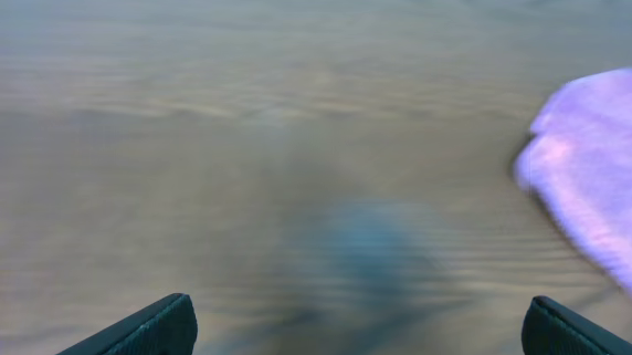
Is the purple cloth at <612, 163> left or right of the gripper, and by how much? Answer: I'd say 24.9 cm right.
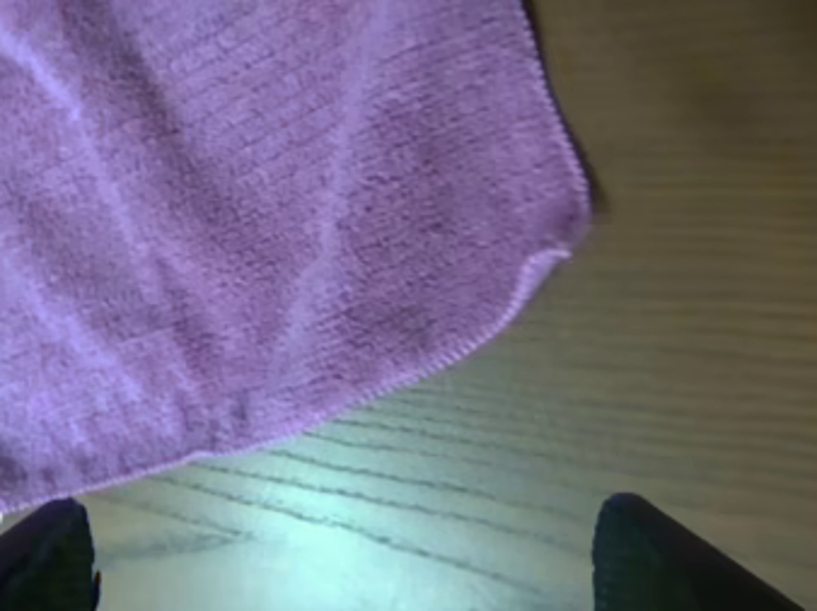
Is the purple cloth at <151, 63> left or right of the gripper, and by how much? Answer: I'd say 6.3 cm left.
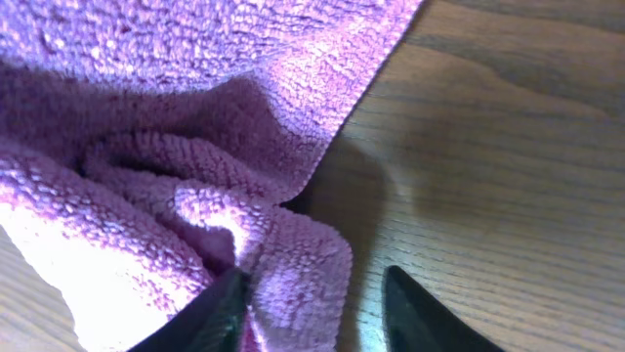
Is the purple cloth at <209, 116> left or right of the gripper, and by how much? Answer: I'd say 3.7 cm left.
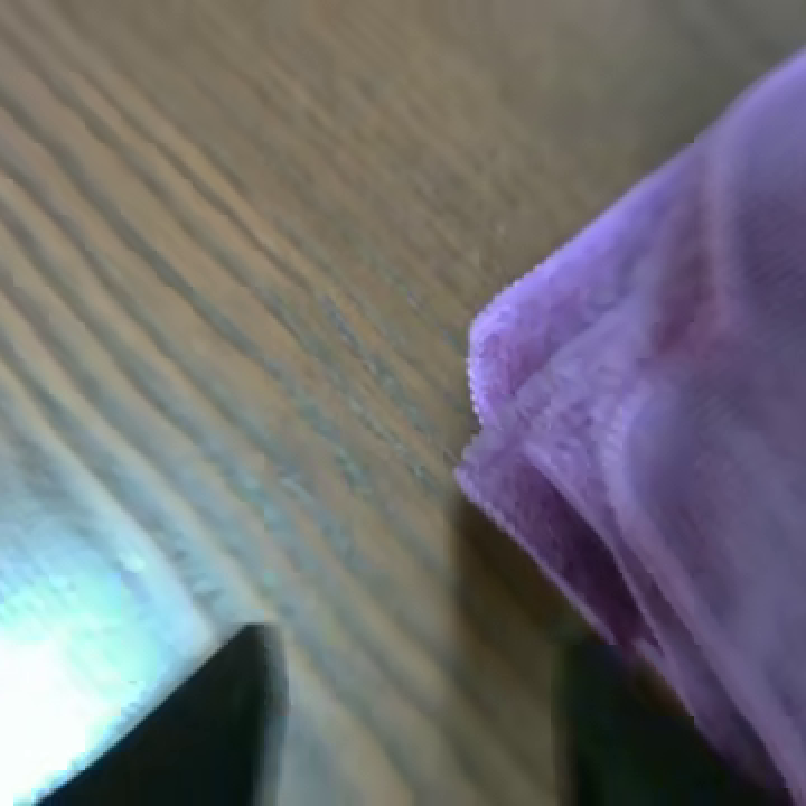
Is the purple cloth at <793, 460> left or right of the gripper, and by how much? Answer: I'd say 7.2 cm right.
